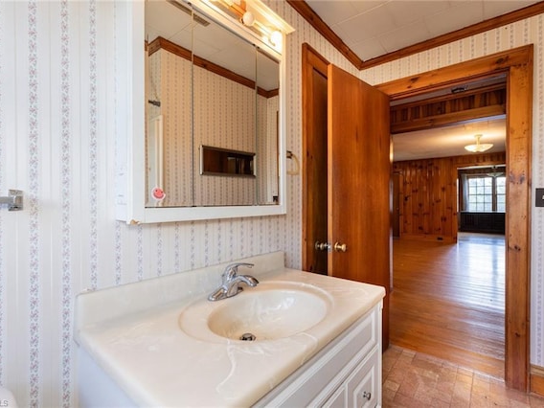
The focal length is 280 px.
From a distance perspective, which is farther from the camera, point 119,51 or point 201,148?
point 201,148

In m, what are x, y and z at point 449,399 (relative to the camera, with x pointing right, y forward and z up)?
(1.04, 1.65, -1.15)

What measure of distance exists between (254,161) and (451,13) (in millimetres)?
1561

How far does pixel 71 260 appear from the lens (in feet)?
2.75

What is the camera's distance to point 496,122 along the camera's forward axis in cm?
425

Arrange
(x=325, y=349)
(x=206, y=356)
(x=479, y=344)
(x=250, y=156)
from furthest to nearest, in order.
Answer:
(x=479, y=344) > (x=250, y=156) > (x=325, y=349) > (x=206, y=356)

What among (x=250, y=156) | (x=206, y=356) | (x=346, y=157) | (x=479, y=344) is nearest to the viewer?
(x=206, y=356)

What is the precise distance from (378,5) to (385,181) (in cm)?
112

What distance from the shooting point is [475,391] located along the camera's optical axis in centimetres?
173

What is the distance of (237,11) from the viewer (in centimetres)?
123

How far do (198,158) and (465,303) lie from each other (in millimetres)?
3446

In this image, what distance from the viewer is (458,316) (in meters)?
2.81

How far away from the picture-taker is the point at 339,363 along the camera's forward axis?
2.95 feet

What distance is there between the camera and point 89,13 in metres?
0.88

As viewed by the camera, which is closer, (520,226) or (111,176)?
(111,176)

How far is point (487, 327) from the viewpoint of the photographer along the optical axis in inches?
101

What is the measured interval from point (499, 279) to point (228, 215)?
4578 millimetres

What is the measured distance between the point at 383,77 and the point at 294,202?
4.61 feet

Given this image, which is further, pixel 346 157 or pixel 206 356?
pixel 346 157

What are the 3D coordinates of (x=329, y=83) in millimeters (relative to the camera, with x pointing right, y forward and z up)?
(323, 1571, 670)

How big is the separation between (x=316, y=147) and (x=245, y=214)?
841 millimetres

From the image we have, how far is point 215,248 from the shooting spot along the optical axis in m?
1.24

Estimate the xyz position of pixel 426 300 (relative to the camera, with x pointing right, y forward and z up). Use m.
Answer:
(1.80, 3.27, -1.12)
